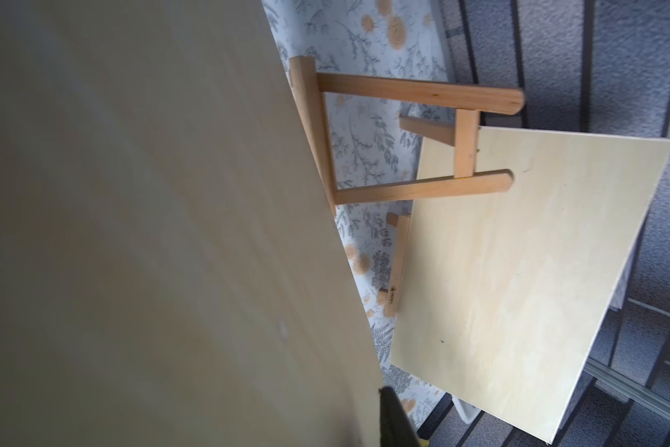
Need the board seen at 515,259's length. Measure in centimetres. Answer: 43.9 cm
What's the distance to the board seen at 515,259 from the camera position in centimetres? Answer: 41.9 cm
